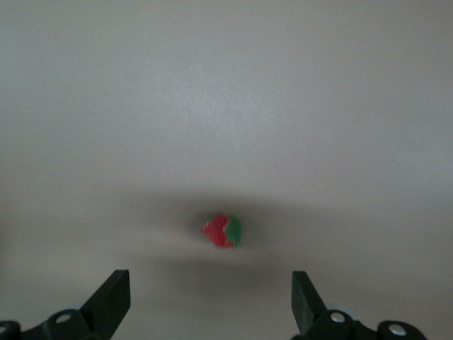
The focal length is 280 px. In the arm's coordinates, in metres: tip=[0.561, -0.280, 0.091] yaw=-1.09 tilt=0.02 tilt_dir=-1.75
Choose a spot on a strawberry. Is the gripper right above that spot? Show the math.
Strawberry: pixel (222, 230)
Spot straight below the gripper: (215, 234)
Gap right in the image ≈ 0.006 m
Gap up in the image ≈ 0.003 m
Image right, in the arm's axes = (cos(yaw), sin(yaw)) = (cos(-1.09), sin(-1.09)) = (0.462, -0.887)
Image up, in the arm's axes = (-sin(yaw), cos(yaw)) = (0.887, 0.462)
Move = gap right · image right + gap up · image up = 0.006 · (0.462, -0.887) + 0.003 · (0.887, 0.462) = (0.005, -0.004) m
New position = tip + move = (0.561, -0.280) + (0.005, -0.004) = (0.566, -0.284) m
Length of the move = √(0.005² + (-0.004)²) = 0.006 m
Lined up (within 0.02 m)? 0.006 < 0.02, so yes
